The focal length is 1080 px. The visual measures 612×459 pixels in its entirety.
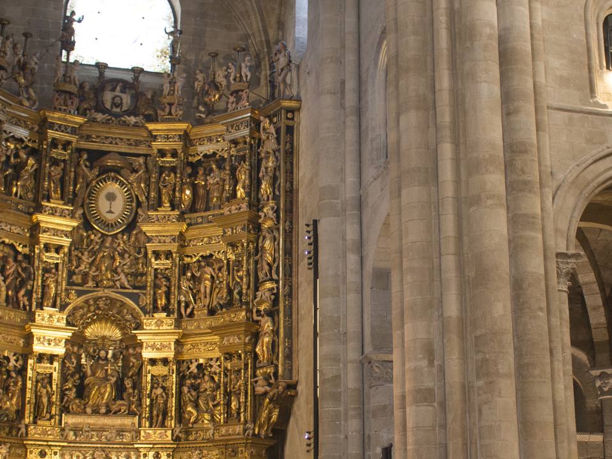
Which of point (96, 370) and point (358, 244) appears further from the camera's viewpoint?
point (96, 370)

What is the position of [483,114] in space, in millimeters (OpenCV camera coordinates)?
(2317, -1507, 14042)

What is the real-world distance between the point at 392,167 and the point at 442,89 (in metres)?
1.37

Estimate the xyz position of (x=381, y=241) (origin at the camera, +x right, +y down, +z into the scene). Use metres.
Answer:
(1.31, 0.21, 18.67)

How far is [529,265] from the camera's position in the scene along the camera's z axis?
45.0 feet

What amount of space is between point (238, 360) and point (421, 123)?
10.2 metres

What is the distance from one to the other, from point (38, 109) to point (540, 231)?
14371 mm

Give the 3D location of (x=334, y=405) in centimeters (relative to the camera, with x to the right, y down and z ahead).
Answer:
(50, 316, 1919)

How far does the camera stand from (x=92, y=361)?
954 inches

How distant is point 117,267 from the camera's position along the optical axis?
2472 cm

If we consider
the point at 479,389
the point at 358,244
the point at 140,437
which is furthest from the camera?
the point at 140,437

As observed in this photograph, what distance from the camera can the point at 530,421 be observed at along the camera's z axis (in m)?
13.0

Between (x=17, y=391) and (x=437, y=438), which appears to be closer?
(x=437, y=438)

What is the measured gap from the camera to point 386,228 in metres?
18.4

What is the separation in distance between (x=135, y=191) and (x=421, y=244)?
12.2 m

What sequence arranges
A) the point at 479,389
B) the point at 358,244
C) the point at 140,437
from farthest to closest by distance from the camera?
1. the point at 140,437
2. the point at 358,244
3. the point at 479,389

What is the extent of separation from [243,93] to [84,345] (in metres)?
6.78

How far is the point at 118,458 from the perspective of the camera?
23.3 metres

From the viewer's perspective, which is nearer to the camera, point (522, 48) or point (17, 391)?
point (522, 48)

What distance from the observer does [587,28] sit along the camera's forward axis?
53.9 ft

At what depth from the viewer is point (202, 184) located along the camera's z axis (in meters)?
25.2

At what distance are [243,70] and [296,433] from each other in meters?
8.70

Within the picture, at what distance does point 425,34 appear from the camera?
15301 mm
